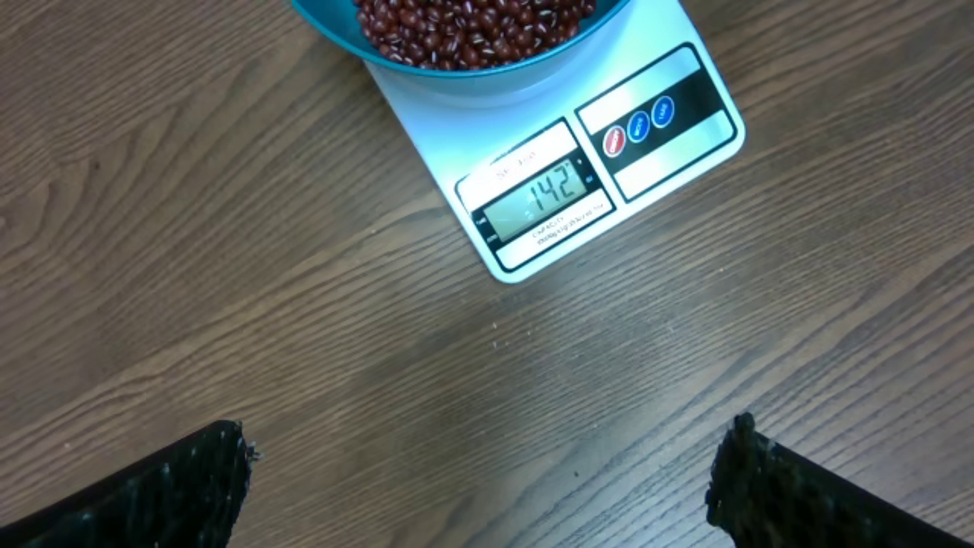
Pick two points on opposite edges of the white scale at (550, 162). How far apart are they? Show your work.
Real size ~ 15.2 cm
Edges: (435, 179), (694, 28)
Size in the image = sqrt((694 - 435)**2 + (179 - 28)**2) = 300 px
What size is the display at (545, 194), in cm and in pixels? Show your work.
Real size ~ 5.2 cm
Edges: (492, 226), (578, 175)
Size in the image = sqrt((578 - 492)**2 + (226 - 175)**2) = 100 px
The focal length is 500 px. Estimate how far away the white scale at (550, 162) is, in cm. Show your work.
Distance = focal length * real size / size in the image = 500 * 15.2 / 300 = 25.3 cm
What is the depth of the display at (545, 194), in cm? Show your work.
Distance = focal length * real size / size in the image = 500 * 5.2 / 100 = 26.0 cm
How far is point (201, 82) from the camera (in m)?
0.287
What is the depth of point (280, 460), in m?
0.292
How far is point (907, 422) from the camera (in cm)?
26.8
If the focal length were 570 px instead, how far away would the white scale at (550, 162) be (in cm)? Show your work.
Distance = focal length * real size / size in the image = 570 * 15.2 / 300 = 28.9 cm
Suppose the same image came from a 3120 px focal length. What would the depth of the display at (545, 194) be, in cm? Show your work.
Distance = focal length * real size / size in the image = 3120 * 5.2 / 100 = 162.2 cm
